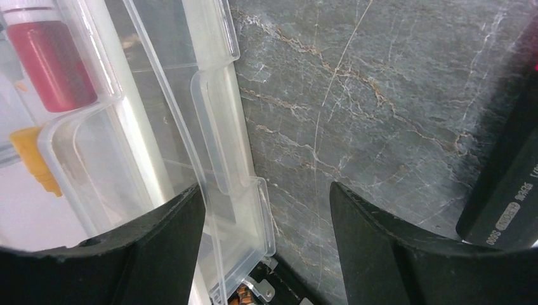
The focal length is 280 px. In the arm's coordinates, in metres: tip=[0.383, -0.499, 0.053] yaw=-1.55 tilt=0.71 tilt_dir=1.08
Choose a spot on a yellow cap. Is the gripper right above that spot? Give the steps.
Yellow cap: pixel (23, 138)
Spot straight below the gripper: (304, 158)
Error right in the image ≈ -0.190 m
Error up in the image ≈ -0.003 m
Image right, in the arm's axes = (cos(yaw), sin(yaw)) = (cos(-1.55), sin(-1.55)) = (0.021, -1.000)
Image up, in the arm's axes = (-sin(yaw), cos(yaw)) = (1.000, 0.021)
Move = error right × image right + error up × image up = -0.190 × (0.021, -1.000) + (-0.003) × (1.000, 0.021) = (-0.007, 0.190) m
New position = tip + move = (0.383, -0.499) + (-0.007, 0.190) = (0.376, -0.309) m
Distance to move = √((-0.007)² + 0.190²) = 0.190 m
Lined up (within 0.02 m)? 0.190 ≥ 0.02, so no
